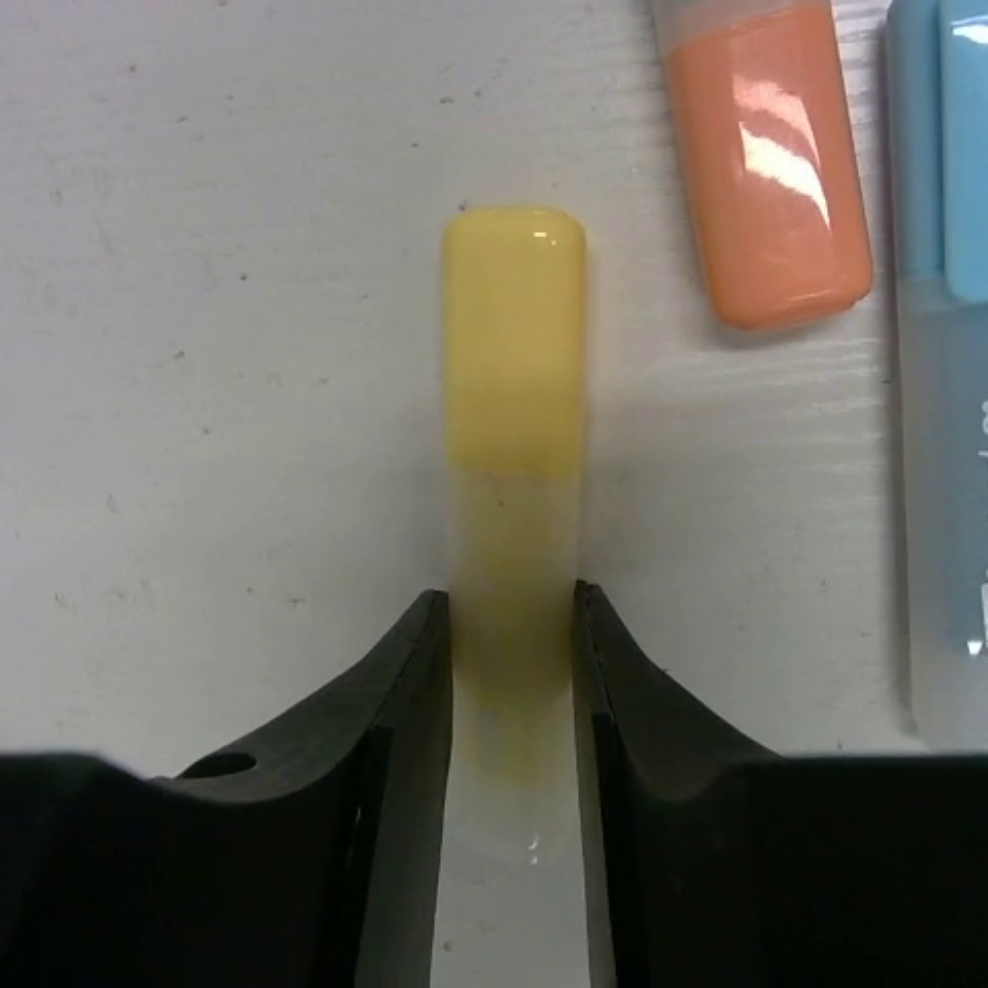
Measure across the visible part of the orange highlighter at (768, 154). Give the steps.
Real size ≈ 2.3 cm
Endpoints: (684, 170), (852, 140)
Size in pixels = √((852 − 684)² + (170 − 140)²) = 171 px
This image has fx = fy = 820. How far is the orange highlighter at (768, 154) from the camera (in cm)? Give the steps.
Depth = focal length × real size ÷ size in pixels = 820 × 2.3 ÷ 171 = 11.0 cm
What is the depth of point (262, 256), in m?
0.150
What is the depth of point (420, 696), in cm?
9.7
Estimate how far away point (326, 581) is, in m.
0.163
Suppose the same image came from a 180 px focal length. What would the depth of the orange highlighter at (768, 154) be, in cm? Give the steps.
Depth = focal length × real size ÷ size in pixels = 180 × 2.3 ÷ 171 = 2.4 cm
